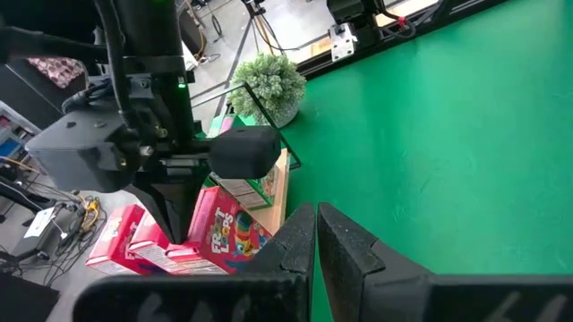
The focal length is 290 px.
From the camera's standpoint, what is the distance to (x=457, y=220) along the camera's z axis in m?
0.33

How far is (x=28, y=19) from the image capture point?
0.459 feet

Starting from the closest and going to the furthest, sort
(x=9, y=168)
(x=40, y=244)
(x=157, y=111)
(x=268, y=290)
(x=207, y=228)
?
(x=268, y=290)
(x=157, y=111)
(x=207, y=228)
(x=40, y=244)
(x=9, y=168)

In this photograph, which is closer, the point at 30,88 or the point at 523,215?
the point at 523,215

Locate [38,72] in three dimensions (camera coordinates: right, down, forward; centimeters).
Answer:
(-388.8, -140.9, 444.2)

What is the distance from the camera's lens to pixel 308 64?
2.286 feet

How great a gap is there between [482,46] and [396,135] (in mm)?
220

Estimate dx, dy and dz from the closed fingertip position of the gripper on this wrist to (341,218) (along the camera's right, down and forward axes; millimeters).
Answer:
(6, -2, -20)

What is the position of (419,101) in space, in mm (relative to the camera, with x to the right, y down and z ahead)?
(211, -101, 467)

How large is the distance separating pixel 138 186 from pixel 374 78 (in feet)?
1.56

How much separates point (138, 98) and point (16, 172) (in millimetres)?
4095

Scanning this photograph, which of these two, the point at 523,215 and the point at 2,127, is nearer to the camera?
the point at 523,215

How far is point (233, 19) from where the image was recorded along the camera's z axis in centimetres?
434.1

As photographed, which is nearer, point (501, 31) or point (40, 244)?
point (501, 31)

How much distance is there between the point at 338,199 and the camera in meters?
0.42

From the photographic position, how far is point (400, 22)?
0.58 metres

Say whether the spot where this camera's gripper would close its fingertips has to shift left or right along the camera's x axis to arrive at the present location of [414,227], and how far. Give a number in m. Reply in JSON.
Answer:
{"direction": "right", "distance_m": 0.138}

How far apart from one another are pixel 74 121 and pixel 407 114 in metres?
0.43

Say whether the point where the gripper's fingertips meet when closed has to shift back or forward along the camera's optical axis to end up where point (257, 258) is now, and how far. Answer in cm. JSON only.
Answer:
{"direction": "back", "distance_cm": 4.4}

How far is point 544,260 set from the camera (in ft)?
0.87

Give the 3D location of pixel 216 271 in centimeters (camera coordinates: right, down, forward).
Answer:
(-6.8, 10.1, 27.2)

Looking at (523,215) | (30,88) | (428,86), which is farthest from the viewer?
(30,88)

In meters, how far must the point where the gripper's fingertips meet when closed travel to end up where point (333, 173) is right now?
0.35

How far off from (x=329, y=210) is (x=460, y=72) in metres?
0.48

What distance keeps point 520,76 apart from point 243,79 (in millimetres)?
430

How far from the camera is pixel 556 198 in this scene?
293 millimetres

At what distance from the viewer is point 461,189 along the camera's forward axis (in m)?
0.34
